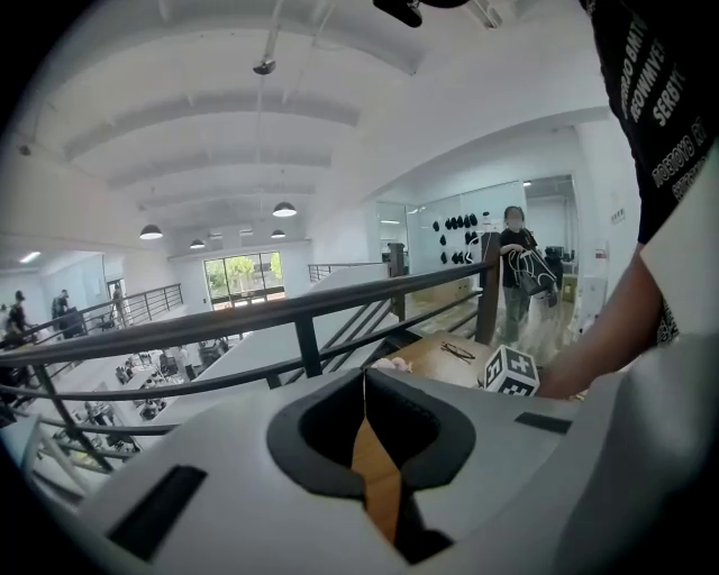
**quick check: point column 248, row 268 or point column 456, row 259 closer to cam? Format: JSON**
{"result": "point column 456, row 259"}

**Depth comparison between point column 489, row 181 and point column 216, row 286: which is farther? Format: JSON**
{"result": "point column 216, row 286"}

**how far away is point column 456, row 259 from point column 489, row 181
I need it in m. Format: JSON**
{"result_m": 1.75}

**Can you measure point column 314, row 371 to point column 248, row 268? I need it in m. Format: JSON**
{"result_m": 6.55}

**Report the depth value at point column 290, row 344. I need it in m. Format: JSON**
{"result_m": 1.93}

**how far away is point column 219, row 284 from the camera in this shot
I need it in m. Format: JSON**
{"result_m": 5.37}

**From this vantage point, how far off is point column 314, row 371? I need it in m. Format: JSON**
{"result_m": 0.58}

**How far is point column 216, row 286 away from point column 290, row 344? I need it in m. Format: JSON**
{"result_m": 5.80}

